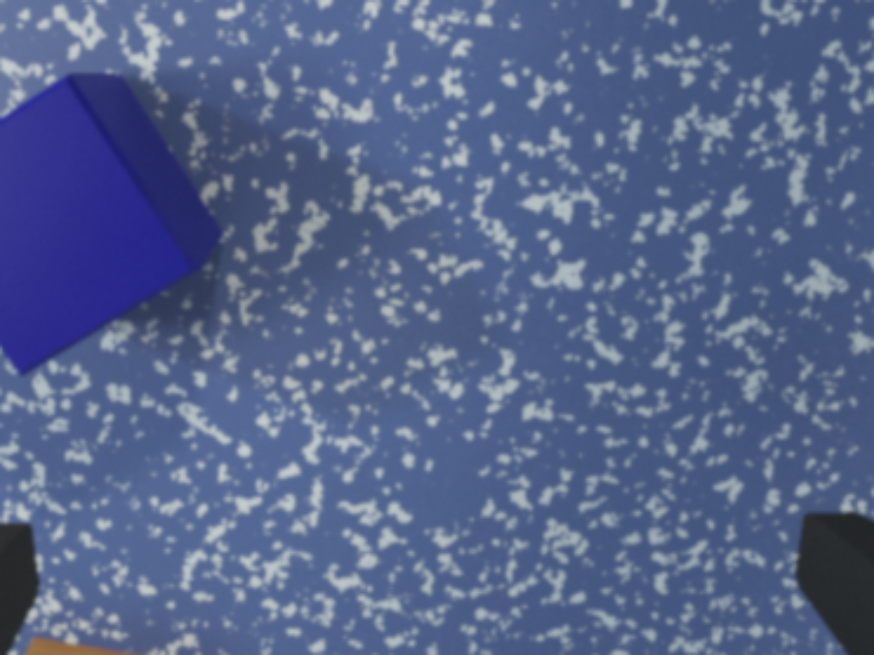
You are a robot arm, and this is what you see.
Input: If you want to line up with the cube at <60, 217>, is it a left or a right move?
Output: Left!
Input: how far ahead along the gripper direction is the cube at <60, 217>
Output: 8.6 centimetres more.
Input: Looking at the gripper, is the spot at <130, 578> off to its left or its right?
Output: It's left for the spot at <130, 578>.
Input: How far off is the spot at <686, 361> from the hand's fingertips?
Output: Estimated at 16.9 centimetres.
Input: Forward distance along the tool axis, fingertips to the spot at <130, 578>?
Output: 13.4 centimetres or so.
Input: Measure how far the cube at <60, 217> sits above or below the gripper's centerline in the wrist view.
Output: 3.3 centimetres up in the wrist view.
